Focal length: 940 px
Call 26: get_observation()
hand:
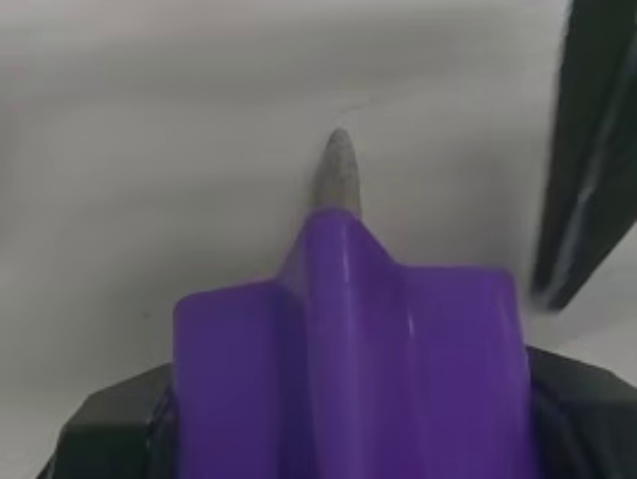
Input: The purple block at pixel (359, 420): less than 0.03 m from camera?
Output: No.
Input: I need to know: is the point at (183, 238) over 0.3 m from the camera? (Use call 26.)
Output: No.
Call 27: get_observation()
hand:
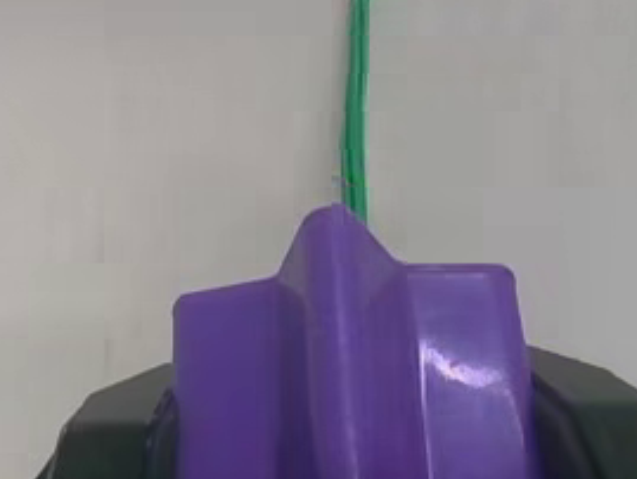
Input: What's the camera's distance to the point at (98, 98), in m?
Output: It's about 0.126 m away.
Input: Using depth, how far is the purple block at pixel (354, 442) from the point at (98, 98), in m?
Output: I get 0.072 m.
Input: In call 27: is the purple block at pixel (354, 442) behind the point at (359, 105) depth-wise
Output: No.
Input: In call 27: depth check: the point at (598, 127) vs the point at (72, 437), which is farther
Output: The point at (598, 127), it's more distant.
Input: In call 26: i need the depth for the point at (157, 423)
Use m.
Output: I'd say 0.075 m.
